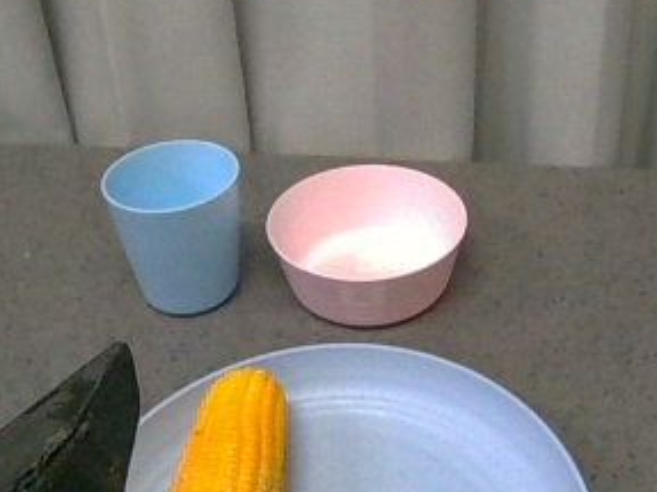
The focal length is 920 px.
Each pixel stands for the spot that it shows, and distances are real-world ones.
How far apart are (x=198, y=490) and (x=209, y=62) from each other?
14.45 inches

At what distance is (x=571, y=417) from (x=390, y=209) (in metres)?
0.189

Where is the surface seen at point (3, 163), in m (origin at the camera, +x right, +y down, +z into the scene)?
(-0.244, -0.064, 0.714)

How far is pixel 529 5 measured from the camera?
62.2cm

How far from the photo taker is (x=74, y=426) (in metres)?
0.088

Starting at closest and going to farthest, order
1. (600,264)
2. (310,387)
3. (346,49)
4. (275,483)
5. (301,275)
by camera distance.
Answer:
(275,483) → (310,387) → (301,275) → (600,264) → (346,49)

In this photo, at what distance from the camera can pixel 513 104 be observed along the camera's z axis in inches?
26.54

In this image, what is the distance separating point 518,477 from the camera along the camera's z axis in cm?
41.9

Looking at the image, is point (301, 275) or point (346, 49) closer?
point (301, 275)

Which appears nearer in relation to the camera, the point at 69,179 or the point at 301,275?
the point at 301,275

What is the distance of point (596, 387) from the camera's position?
0.479 metres

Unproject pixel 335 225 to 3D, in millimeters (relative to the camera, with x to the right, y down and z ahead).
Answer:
(5, -14, 589)

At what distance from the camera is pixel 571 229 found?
23.55 inches

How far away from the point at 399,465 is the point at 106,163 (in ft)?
1.210

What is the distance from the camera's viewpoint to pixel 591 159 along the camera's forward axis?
0.666 m

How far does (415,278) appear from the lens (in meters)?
0.504

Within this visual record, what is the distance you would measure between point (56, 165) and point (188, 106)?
11.0 cm

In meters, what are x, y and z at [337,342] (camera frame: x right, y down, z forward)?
(0.006, 0.053, 0.523)

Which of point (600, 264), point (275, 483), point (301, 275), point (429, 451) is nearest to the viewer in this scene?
point (275, 483)

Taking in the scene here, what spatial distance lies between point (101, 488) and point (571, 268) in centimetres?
50.0

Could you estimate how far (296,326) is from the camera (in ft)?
1.769

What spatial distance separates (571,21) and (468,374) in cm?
28.6

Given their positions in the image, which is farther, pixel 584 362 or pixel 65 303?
pixel 65 303
